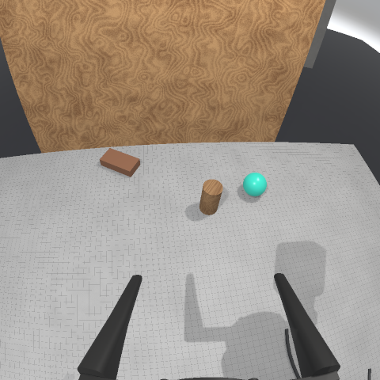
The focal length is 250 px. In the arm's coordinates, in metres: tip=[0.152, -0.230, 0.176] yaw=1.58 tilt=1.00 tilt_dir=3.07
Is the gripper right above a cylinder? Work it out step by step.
Cylinder: pixel (211, 196)
Spot straight below the gripper: (192, 314)
Error right in the picture ≈ 0.019 m
Error up in the picture ≈ 0.153 m
Picture right, in the arm's axes = (cos(yaw), sin(yaw)) = (cos(1.58), sin(1.58)) = (-0.009, 1.000)
Picture up, in the arm's axes = (-sin(yaw), cos(yaw)) = (-1.000, -0.009)
Move = error right × picture right + error up × picture up = 0.019 × (-0.009, 1.000) + 0.153 × (-1.000, -0.009) = (-0.153, 0.018) m
Target = tip + move = (0.152, -0.230) + (-0.153, 0.018) = (-0.001, -0.212) m
Distance to move = √((-0.153)² + 0.018²) = 0.154 m
Lined up (within 0.02 m)? 0.154 ≥ 0.02, so no
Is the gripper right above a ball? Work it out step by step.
Ball: pixel (254, 184)
Spot straight below the gripper: (192, 314)
Error right in the picture ≈ 0.092 m
Error up in the picture ≈ 0.191 m
Picture right, in the arm's axes = (cos(yaw), sin(yaw)) = (cos(1.58), sin(1.58)) = (-0.009, 1.000)
Picture up, in the arm's axes = (-sin(yaw), cos(yaw)) = (-1.000, -0.009)
Move = error right × picture right + error up × picture up = 0.092 × (-0.009, 1.000) + 0.191 × (-1.000, -0.009) = (-0.192, 0.090) m
Target = tip + move = (0.152, -0.230) + (-0.192, 0.090) = (-0.040, -0.140) m
Distance to move = √((-0.192)² + 0.090²) = 0.212 m
Lined up (within 0.02 m)? 0.212 ≥ 0.02, so no
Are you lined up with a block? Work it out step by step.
Block: pixel (119, 162)
Spot straight below the gripper: (192, 314)
Error right in the picture ≈ -0.131 m
Error up in the picture ≈ 0.234 m
Picture right, in the arm's axes = (cos(yaw), sin(yaw)) = (cos(1.58), sin(1.58)) = (-0.009, 1.000)
Picture up, in the arm's axes = (-sin(yaw), cos(yaw)) = (-1.000, -0.009)
Move = error right × picture right + error up × picture up = -0.131 × (-0.009, 1.000) + 0.234 × (-1.000, -0.009) = (-0.233, -0.133) m
Target = tip + move = (0.152, -0.230) + (-0.233, -0.133) = (-0.081, -0.363) m
Distance to move = √((-0.233)² + (-0.133)²) = 0.268 m
Lined up (within 0.02 m)? 0.268 ≥ 0.02, so no
